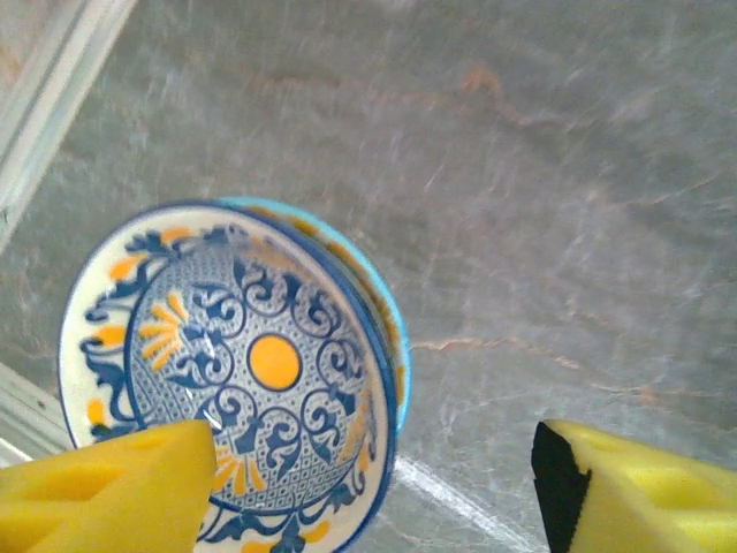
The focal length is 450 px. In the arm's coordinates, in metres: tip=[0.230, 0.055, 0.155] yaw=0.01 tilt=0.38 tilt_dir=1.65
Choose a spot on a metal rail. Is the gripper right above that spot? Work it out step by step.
Metal rail: at (35, 104)
Where the gripper would land: (373, 386)
Gap right in the picture ≈ -0.195 m
Gap up in the picture ≈ 0.125 m
Picture right, in the arm's axes = (cos(yaw), sin(yaw)) = (cos(0.01), sin(0.01)) = (1.000, 0.010)
Picture up, in the arm's axes = (-sin(yaw), cos(yaw)) = (-0.010, 1.000)
Move = gap right * picture right + gap up * picture up = -0.195 * (1.000, 0.010) + 0.125 * (-0.010, 1.000) = (-0.196, 0.123) m
Goal = tip + move = (0.230, 0.055) + (-0.196, 0.123) = (0.034, 0.178) m
Length of the move = sqrt((-0.196)^2 + 0.123^2) = 0.231 m
Lined up (within 0.02 m)? 0.231 >= 0.02, so no
